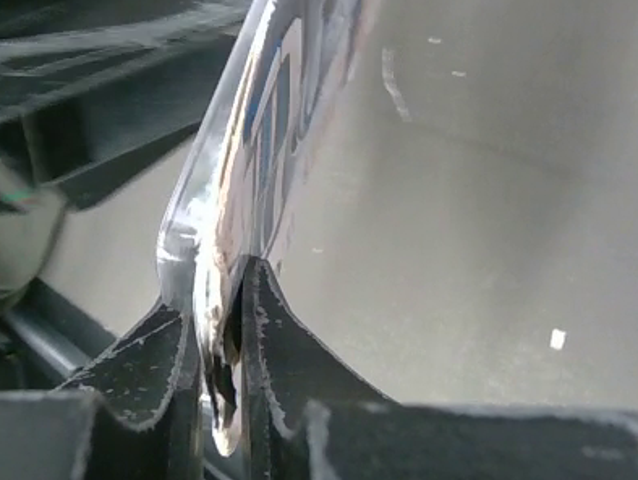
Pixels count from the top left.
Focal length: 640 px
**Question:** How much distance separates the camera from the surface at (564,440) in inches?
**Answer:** 1.4 inches

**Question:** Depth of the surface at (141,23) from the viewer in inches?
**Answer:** 5.9 inches

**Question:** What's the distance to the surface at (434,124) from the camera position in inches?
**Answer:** 11.9 inches

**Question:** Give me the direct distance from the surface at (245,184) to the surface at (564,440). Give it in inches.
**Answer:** 3.5 inches

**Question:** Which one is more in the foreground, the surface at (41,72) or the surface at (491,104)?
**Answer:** the surface at (41,72)

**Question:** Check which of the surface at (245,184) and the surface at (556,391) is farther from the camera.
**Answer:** the surface at (556,391)

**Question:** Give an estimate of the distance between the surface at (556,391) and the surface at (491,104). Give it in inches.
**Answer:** 4.8 inches

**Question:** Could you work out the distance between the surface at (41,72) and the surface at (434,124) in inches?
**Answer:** 7.9 inches

